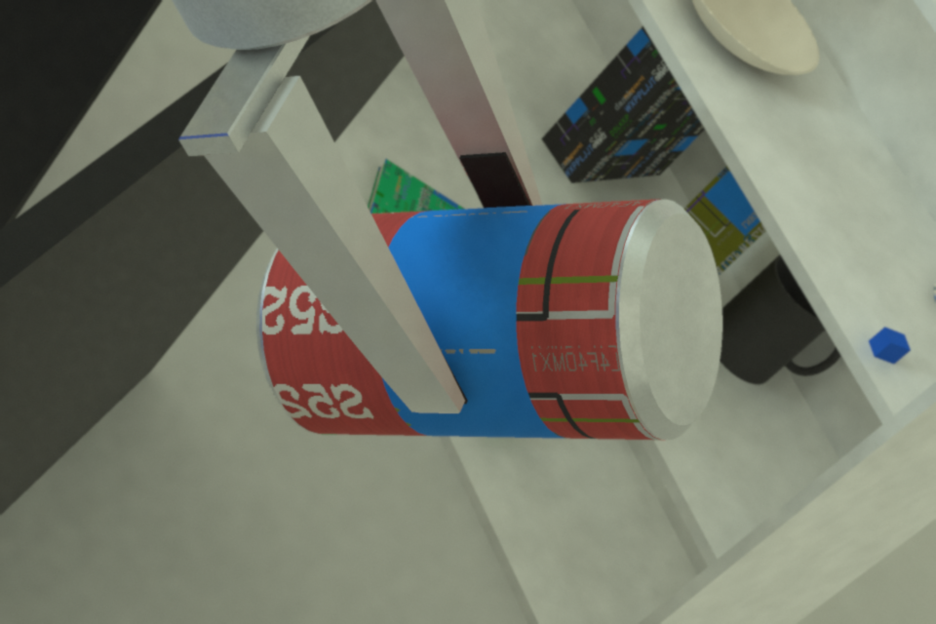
Could you check if the can @ (520,325) is closer to the camera than 40 inches? Return a boolean. -> true
Of pixel (588,379) and pixel (316,97), is the latter farther from the camera? Return a boolean. -> true
Which is farther out, pixel (570,407) or pixel (94,354)? Answer in a sentence. -> Pixel (94,354), it's more distant.
What's the camera depth reading for pixel (823,411)? Tell me briefly. -> 79.6 inches or so.
Is pixel (414,220) more remote from the camera than pixel (253,145)? Return a boolean. -> true
How far are the can @ (520,325) and pixel (570,407) from each other? Tell me briefly. -> About 1.0 inches apart.
Now find how far pixel (253,145) is from pixel (94,354). Tell me briefly. -> About 35.0 inches.
Pixel (823,411) to pixel (414,220), how far? Tell me briefly. -> Straight line: 60.9 inches.
